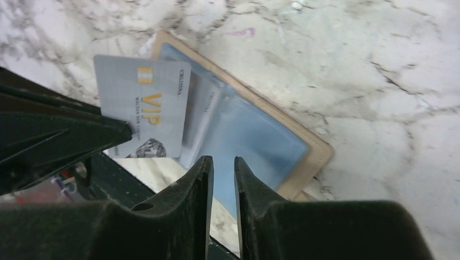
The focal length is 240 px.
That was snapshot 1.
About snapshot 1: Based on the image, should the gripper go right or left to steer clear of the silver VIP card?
right

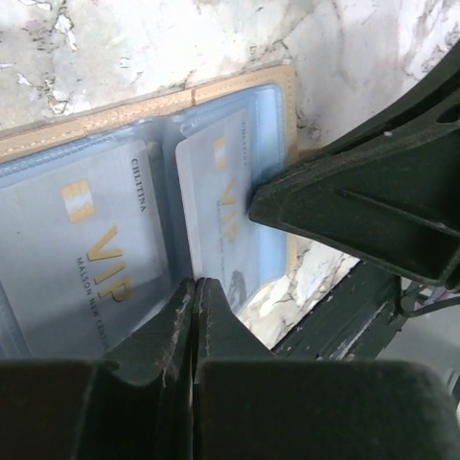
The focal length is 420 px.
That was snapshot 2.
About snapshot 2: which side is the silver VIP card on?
left

